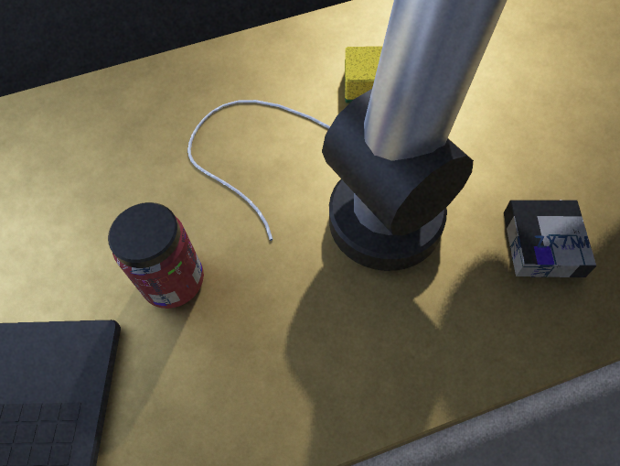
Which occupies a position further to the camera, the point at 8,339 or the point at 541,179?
the point at 541,179

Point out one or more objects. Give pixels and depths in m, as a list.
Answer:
- box (548, 239): 0.538 m
- jar (156, 254): 0.454 m

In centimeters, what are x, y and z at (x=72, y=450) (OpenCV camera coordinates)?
(-21.7, 19.9, 46.4)

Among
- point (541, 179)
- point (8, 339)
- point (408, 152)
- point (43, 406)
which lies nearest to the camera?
point (408, 152)

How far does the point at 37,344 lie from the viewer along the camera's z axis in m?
0.516

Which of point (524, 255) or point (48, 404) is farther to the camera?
point (524, 255)

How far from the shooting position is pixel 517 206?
56.0cm

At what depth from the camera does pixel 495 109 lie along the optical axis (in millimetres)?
668

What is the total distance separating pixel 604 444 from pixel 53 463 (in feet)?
4.158

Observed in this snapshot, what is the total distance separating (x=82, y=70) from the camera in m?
0.908

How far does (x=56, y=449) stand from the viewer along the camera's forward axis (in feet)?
1.524

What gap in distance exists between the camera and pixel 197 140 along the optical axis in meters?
0.662

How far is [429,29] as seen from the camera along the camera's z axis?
342mm

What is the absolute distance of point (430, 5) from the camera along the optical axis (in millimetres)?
331

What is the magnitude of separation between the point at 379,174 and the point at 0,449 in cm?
42.7

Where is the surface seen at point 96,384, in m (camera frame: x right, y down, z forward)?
(-0.208, 0.147, 0.494)

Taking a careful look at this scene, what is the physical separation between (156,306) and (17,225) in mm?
220

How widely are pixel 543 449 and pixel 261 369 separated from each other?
103.7 cm
